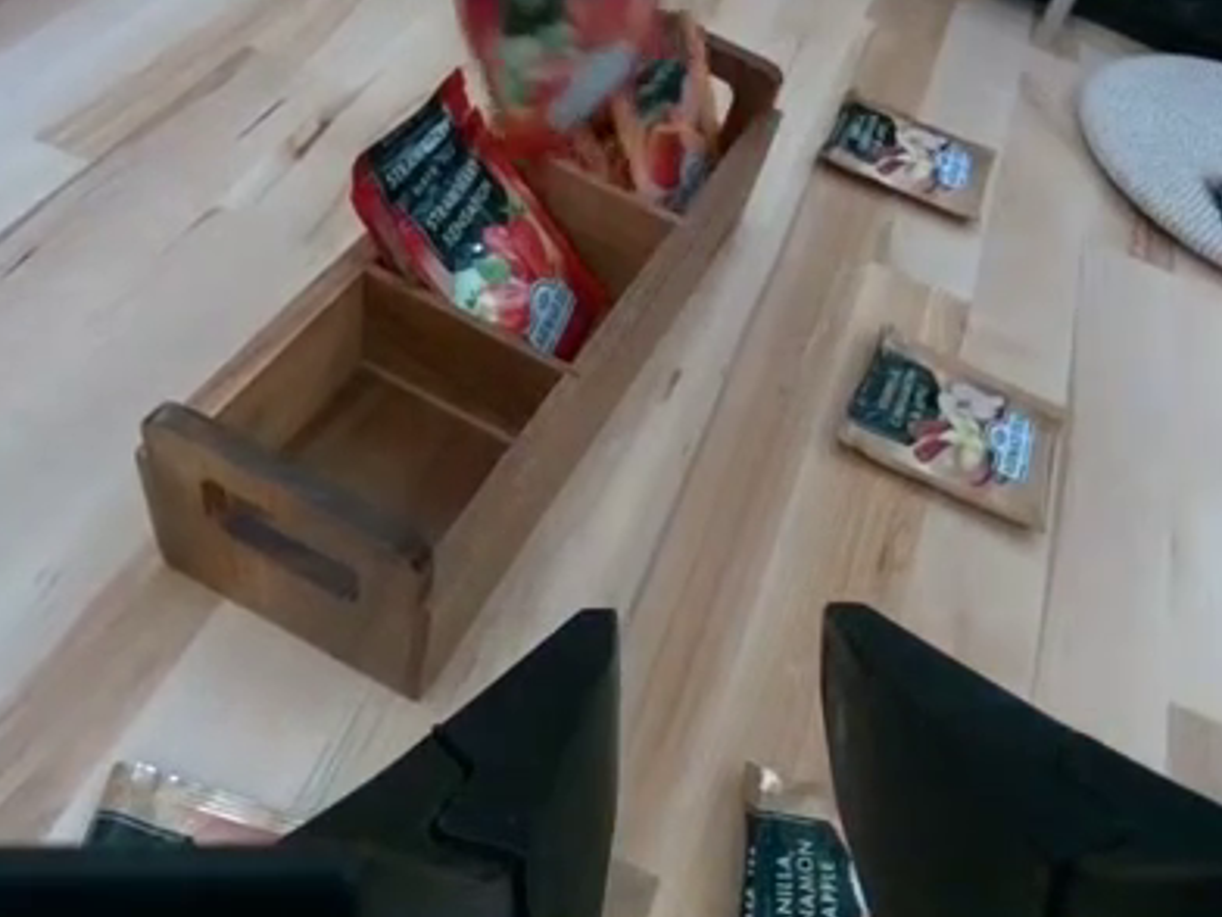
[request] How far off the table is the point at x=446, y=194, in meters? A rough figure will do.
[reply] 0.06 metres.
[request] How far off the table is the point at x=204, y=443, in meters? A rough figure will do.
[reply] 0.06 metres.
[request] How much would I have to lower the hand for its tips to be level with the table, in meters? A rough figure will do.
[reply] 0.15 metres.
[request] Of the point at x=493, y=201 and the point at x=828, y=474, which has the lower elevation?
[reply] The point at x=828, y=474.
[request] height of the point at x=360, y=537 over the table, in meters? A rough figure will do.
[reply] 0.06 metres.
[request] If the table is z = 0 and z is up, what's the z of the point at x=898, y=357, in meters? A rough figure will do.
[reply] 0.00 metres.
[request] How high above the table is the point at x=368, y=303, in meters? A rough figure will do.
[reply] 0.04 metres.
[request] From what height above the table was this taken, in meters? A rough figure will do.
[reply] 0.25 metres.
